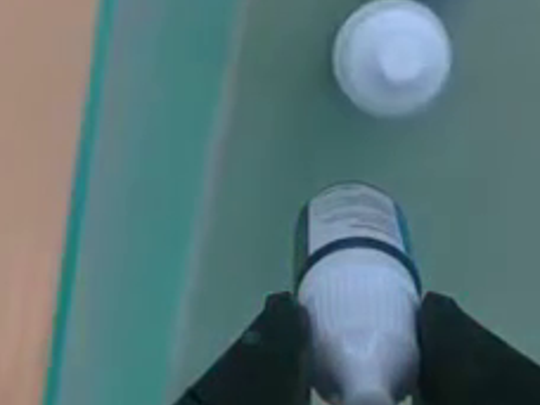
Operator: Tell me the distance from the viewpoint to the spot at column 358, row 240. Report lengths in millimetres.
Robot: Approximately 110 mm.
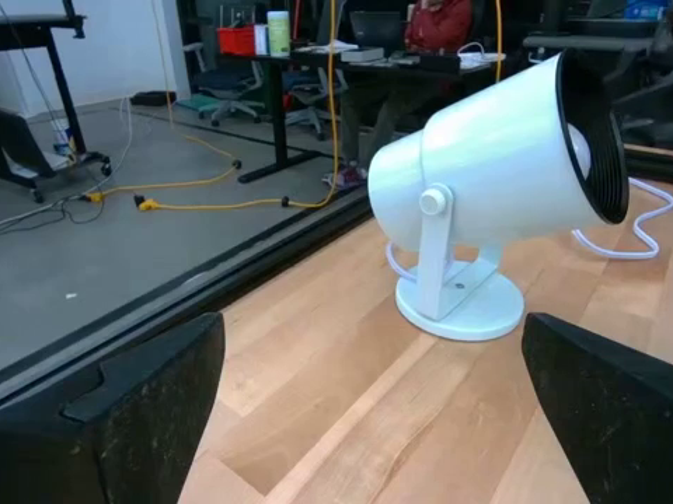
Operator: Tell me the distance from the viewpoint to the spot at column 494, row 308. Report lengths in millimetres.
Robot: Approximately 371 mm.
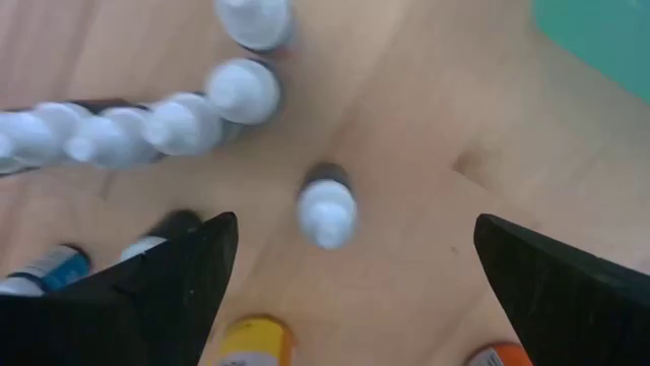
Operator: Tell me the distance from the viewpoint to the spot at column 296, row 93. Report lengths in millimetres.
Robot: Approximately 120 mm.
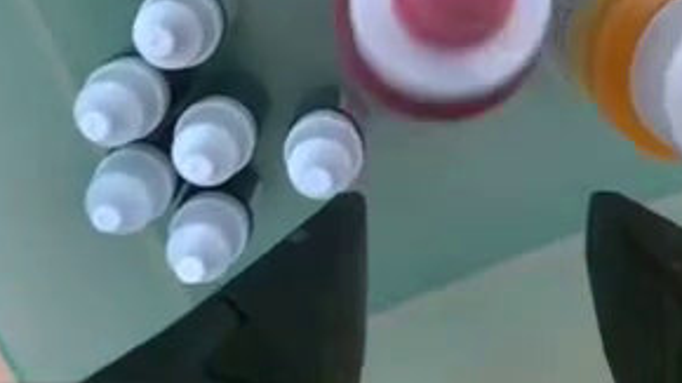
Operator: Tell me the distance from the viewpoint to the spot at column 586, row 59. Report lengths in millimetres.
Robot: Approximately 129 mm.
